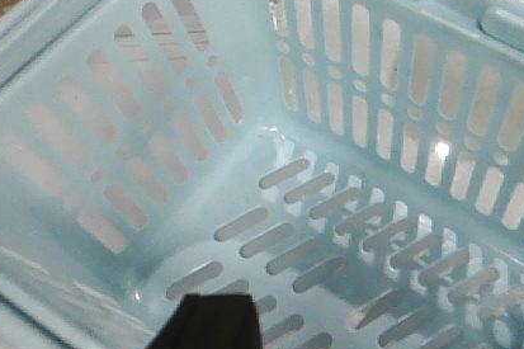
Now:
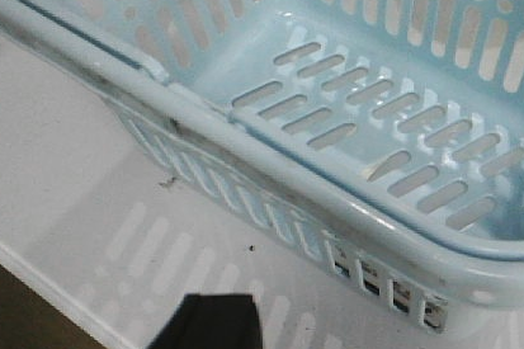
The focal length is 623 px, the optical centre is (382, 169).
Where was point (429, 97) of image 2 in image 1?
[423, 224]
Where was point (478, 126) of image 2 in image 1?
[476, 259]
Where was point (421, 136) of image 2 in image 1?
[415, 272]
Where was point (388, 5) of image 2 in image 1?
[379, 132]
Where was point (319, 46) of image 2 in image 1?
[307, 164]
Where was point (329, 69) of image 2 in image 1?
[318, 191]
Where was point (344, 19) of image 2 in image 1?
[333, 137]
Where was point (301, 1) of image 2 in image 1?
[287, 116]
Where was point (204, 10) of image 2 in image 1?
[182, 147]
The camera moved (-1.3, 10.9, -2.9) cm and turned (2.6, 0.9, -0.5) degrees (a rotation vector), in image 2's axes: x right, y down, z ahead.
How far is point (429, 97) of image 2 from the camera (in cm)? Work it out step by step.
Match in image 1: (423, 224)
Lens distortion: small
With the camera's turn undone = (423, 224) rotated by (-2.6, -0.9, 0.5) degrees = (413, 253)
Disparity in y = 253 - 97 = 156 px
Pixels from centre = 253 - 169 = 84 px
Depth = (focal length * move down - pixels from centre * move ahead) / disparity = (623 * 10.9 - 84 * (-2.9)) / 156 = (6790.7 - (-243.6)) / 156 = 7034.3 / 156 = 45.1 cm
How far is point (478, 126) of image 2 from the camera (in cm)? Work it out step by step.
Match in image 1: (476, 259)
Lens distortion: small
With the camera's turn undone = (476, 259) rotated by (-2.6, -0.9, 0.5) degrees = (466, 289)
Disparity in y = 289 - 126 = 163 px
Pixels from centre = 289 - 169 = 120 px
Depth = (focal length * move down - pixels from centre * move ahead) / disparity = (623 * 10.9 - 120 * (-2.9)) / 163 = (6790.7 - (-348)) / 163 = 7138.7 / 163 = 43.8 cm
